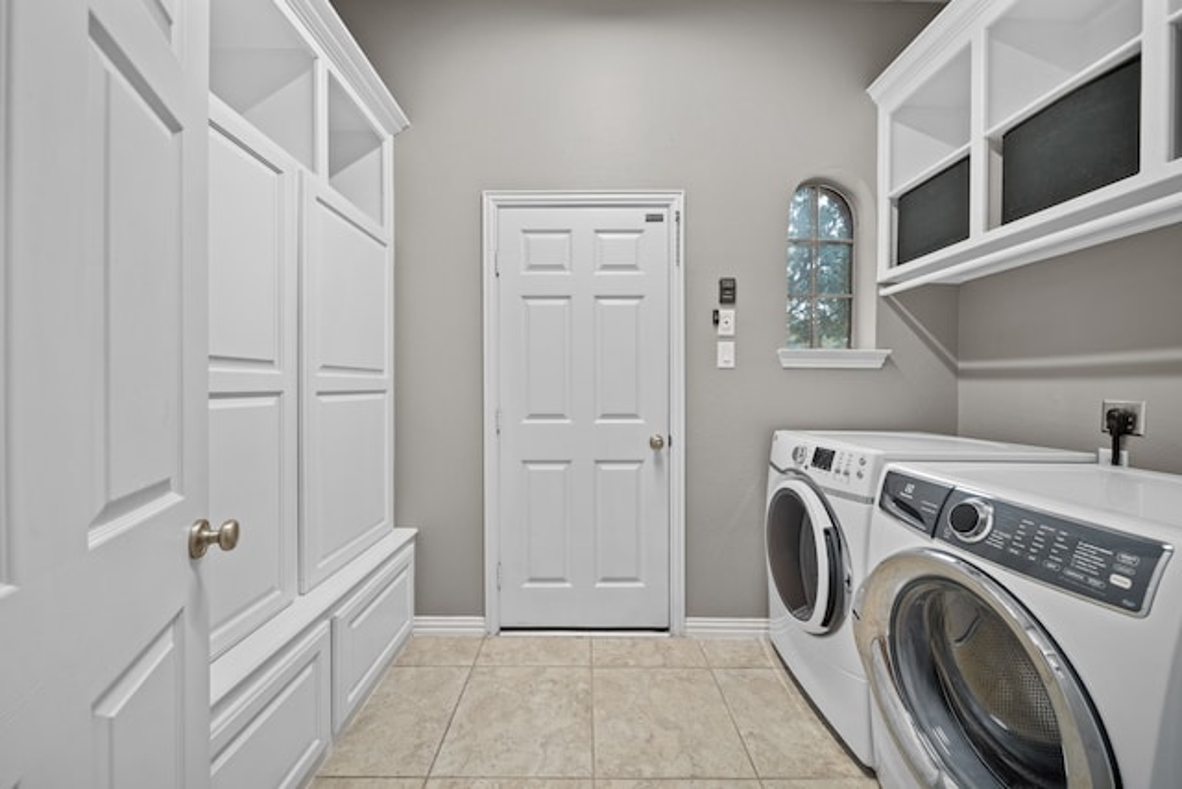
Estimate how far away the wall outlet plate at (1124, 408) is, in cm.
157.8
